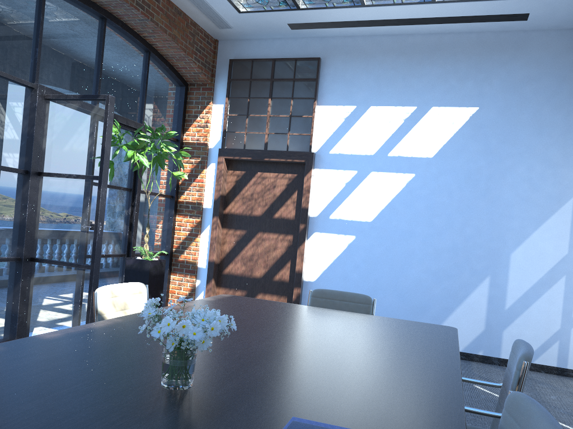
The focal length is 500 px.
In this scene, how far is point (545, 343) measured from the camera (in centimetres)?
575

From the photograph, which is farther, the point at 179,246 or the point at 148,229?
the point at 179,246

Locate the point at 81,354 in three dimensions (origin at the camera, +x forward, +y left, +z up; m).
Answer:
(1.97, 0.81, -0.48)

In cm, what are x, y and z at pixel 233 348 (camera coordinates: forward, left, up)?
(229, 25, -53)

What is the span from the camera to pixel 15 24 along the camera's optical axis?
4.49 metres

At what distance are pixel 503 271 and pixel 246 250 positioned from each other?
335 centimetres

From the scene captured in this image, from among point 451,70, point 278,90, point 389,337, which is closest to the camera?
point 389,337

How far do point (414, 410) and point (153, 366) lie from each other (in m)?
0.98

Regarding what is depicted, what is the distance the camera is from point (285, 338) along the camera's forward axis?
8.60ft

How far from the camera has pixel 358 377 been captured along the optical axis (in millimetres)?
2017

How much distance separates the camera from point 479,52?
6.04 meters

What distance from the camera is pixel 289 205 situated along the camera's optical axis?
6825 millimetres

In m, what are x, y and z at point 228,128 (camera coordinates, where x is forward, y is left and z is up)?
(7.02, 0.82, 1.50)

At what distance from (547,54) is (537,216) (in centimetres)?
190

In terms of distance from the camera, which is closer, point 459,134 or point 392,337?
point 392,337

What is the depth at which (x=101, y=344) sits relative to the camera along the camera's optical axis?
215cm

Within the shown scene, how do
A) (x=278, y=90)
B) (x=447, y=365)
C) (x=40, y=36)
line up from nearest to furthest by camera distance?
(x=447, y=365) < (x=40, y=36) < (x=278, y=90)

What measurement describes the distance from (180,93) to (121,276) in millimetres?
2779

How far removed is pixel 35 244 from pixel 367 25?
5101 millimetres

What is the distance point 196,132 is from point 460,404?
607 cm

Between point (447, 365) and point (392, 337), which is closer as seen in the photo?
point (447, 365)

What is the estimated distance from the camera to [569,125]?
5717mm

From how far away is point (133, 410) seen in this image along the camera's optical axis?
1.46 meters
